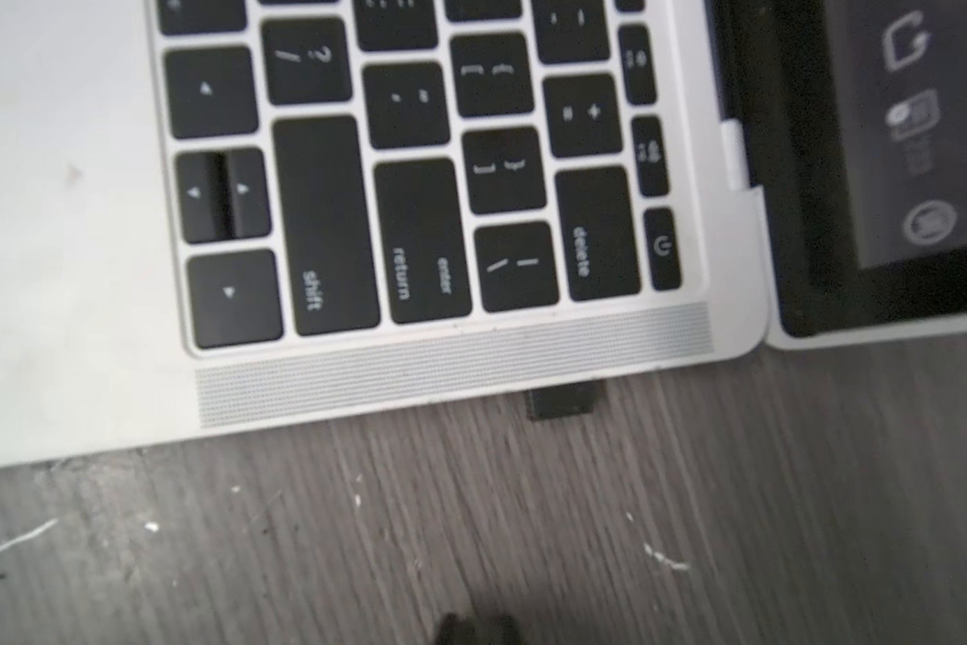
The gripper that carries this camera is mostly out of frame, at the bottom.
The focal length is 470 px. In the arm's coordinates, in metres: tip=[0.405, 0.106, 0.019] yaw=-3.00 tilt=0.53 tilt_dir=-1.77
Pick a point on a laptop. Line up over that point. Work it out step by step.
Laptop: pixel (234, 188)
Where the gripper would land: (483, 619)
Gap right in the picture ≈ -0.050 m
Gap up in the picture ≈ 0.082 m
Picture right, in the arm's axes = (cos(yaw), sin(yaw)) = (cos(-3.00), sin(-3.00)) = (-0.990, -0.141)
Picture up, in the arm's axes = (-sin(yaw), cos(yaw)) = (0.141, -0.990)
Move = gap right · picture right + gap up · picture up = -0.050 · (-0.990, -0.141) + 0.082 · (0.141, -0.990) = (0.061, -0.074) m
New position = tip + move = (0.405, 0.106) + (0.061, -0.074) = (0.466, 0.032) m
Distance to move = √(0.061² + (-0.074)²) = 0.096 m
Lined up before moving (within 0.02 m)? 0.096 ≥ 0.02, so no
